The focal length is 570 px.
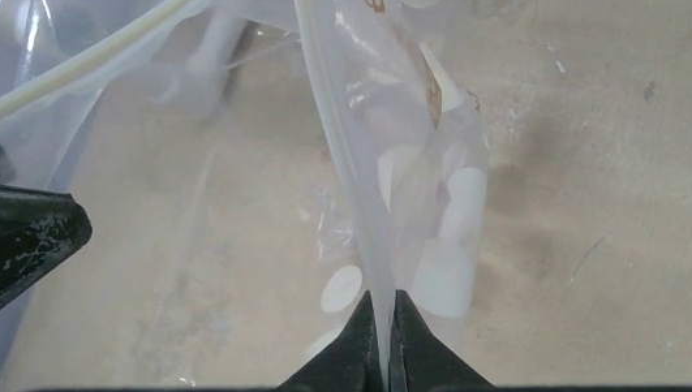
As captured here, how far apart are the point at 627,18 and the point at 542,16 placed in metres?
0.050

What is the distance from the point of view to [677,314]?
268 mm

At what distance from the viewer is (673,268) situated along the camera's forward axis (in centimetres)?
27.4

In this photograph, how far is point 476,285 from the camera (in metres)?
0.326

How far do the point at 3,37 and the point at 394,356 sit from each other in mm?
338

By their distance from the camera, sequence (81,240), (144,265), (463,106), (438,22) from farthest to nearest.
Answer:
(144,265) > (438,22) > (463,106) > (81,240)

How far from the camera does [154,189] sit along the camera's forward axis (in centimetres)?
49.4

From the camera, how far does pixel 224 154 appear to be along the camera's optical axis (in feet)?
1.511

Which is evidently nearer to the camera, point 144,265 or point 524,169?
point 524,169

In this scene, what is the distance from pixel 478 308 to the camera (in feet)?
1.059

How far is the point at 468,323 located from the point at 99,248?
0.346 m

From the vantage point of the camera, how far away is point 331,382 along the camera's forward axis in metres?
0.086

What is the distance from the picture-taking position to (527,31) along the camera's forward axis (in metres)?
0.348

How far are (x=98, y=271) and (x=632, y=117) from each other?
1.444 ft

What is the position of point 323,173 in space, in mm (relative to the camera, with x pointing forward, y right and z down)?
(404, -15, -15)

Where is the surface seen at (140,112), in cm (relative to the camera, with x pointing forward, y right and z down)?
(52.8, -18.4, -7.5)

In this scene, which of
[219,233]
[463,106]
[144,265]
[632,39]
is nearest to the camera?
[632,39]

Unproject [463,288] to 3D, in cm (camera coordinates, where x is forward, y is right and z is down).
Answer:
(32.5, 6.9, 5.4)

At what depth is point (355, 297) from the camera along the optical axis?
1.209 feet

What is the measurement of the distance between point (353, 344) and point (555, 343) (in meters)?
0.228

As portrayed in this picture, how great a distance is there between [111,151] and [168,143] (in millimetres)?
75

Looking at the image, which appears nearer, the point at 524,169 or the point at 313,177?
the point at 524,169

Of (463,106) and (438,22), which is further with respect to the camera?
(438,22)
